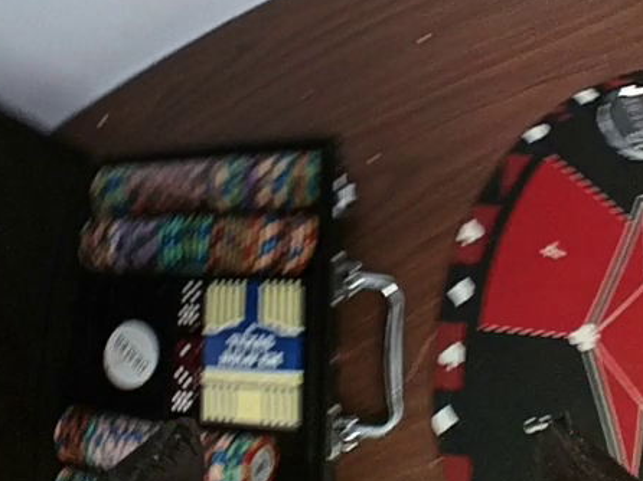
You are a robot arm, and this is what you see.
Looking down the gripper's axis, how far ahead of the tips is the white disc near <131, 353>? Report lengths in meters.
0.18

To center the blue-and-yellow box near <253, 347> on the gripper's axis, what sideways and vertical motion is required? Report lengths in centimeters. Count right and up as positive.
-7, -12

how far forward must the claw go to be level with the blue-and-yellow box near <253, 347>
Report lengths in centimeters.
16

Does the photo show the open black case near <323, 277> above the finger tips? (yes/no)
Yes.

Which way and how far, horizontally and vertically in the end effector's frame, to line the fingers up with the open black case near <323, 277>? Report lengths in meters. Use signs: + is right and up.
-0.03, -0.08

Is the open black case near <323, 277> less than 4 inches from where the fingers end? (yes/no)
No.

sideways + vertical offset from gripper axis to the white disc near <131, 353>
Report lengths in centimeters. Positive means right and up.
-17, -15

